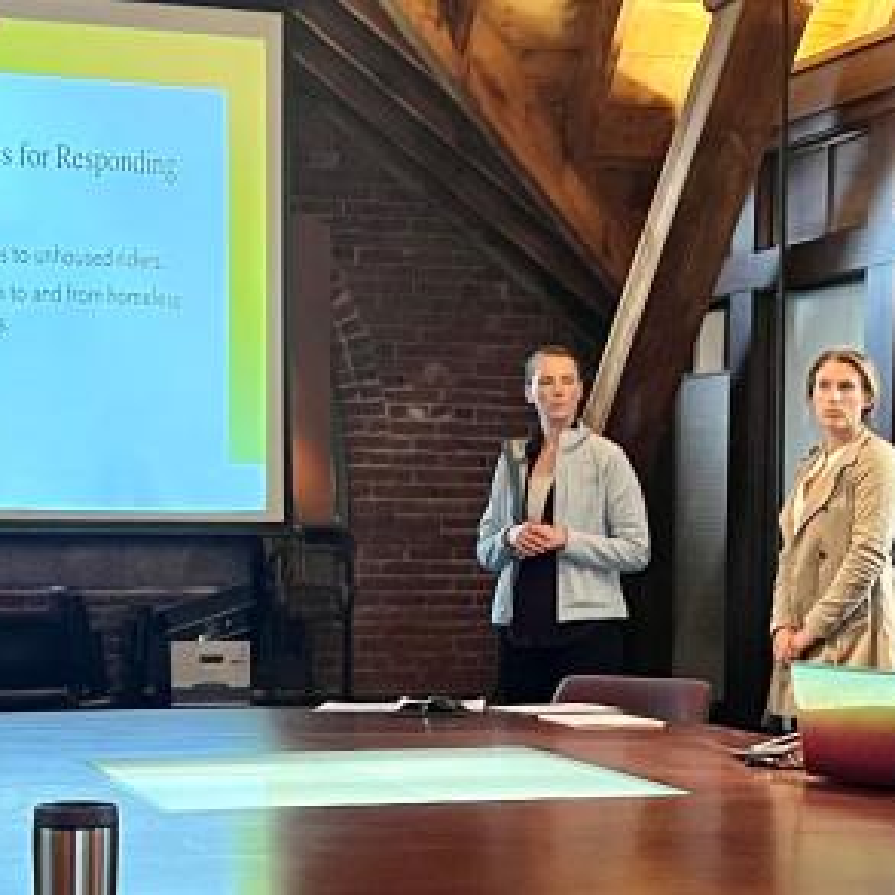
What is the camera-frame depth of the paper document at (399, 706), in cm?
363.7
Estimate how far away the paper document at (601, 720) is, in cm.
347.5
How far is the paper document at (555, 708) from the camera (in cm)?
372.3
